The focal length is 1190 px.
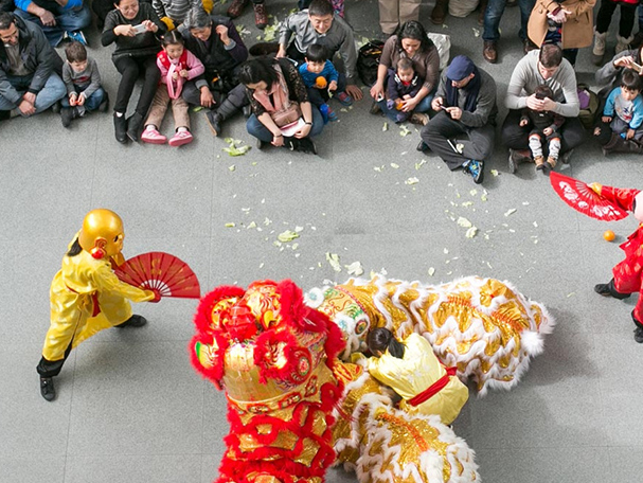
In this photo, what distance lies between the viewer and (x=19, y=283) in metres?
7.03

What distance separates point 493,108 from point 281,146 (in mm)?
1377

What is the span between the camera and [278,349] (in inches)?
194

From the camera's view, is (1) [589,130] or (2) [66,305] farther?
(1) [589,130]

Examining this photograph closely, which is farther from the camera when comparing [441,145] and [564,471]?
[441,145]

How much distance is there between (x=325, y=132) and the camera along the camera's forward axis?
25.5 feet

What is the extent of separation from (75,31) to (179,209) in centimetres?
187

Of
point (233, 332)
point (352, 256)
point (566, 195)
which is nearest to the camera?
point (233, 332)

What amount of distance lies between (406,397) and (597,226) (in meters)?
2.02

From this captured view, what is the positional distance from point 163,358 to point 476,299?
178 cm

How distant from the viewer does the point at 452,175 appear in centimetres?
747

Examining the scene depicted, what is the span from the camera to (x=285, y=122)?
7.58 metres

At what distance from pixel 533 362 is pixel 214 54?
9.69 feet

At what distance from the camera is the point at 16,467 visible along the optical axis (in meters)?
6.25

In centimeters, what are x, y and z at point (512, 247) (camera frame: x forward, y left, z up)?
(704, -114, -3)

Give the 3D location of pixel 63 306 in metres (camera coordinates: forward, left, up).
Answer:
(6.17, 1.32, -0.34)

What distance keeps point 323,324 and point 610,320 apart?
2.23 metres

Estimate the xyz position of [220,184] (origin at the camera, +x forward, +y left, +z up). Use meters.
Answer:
(7.50, 0.63, 0.35)

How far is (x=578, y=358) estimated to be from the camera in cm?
652

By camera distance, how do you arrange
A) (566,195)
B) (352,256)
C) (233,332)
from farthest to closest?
1. (352,256)
2. (566,195)
3. (233,332)

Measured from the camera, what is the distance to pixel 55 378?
658 centimetres

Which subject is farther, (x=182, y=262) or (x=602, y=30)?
(x=602, y=30)

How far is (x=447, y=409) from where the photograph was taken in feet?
19.2
